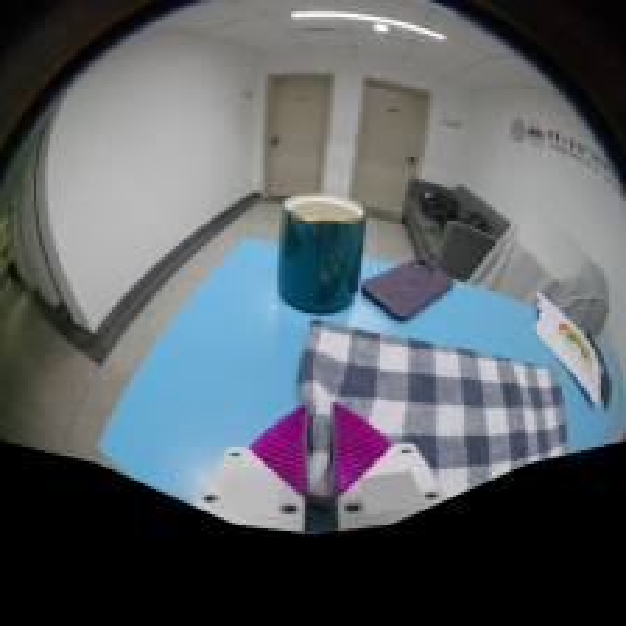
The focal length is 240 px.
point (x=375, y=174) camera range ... 306.5 centimeters
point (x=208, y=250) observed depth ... 222.6 centimeters
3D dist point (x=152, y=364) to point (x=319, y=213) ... 23.6 centimeters
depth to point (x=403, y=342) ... 24.9 centimeters
